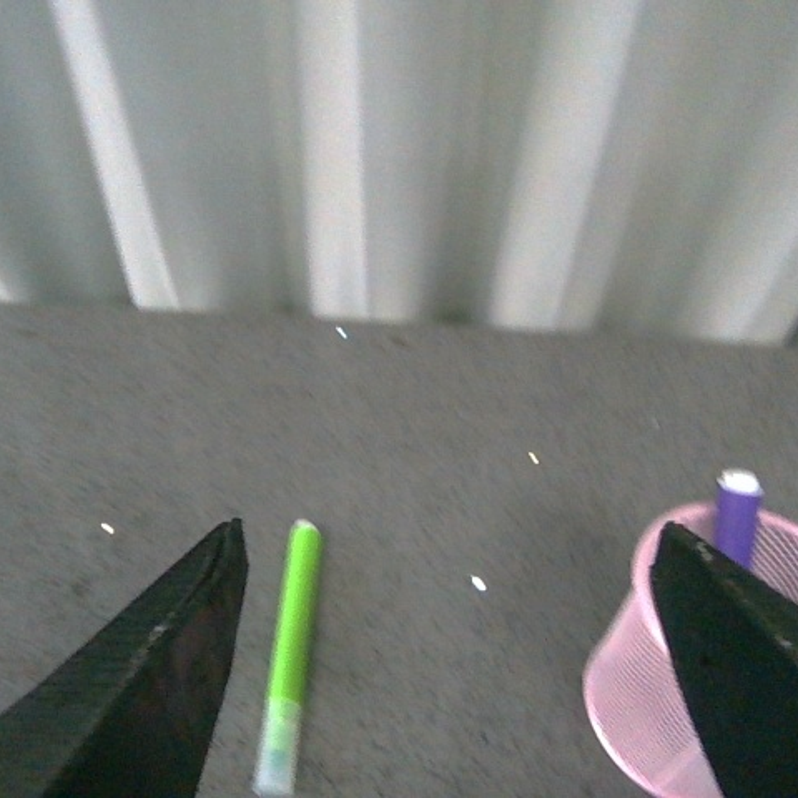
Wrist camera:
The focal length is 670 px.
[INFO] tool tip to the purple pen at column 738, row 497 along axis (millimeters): 124
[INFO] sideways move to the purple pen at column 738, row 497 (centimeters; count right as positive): 12.8
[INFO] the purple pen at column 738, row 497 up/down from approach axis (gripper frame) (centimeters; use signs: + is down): 8.6
